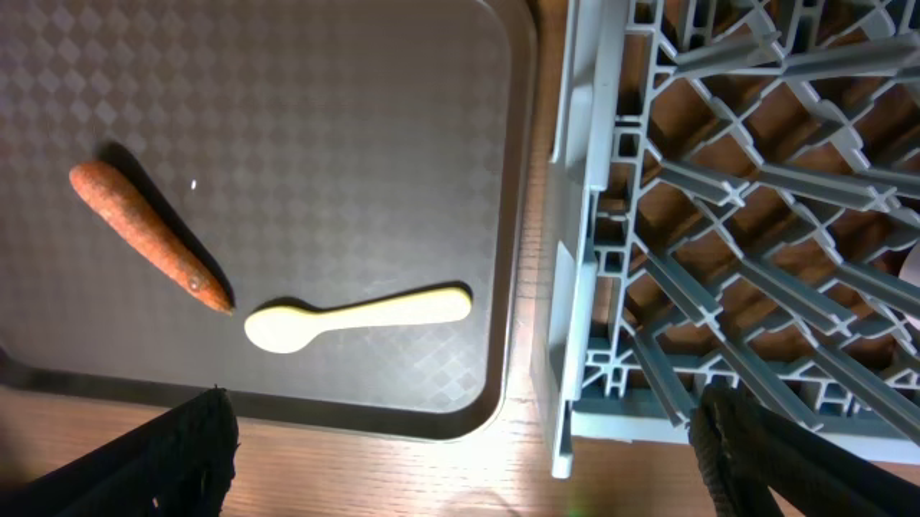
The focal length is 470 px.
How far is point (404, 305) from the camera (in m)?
0.308
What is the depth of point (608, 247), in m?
0.269
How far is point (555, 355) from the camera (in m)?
0.229
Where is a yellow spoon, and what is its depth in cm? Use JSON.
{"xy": [282, 328], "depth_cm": 32.0}
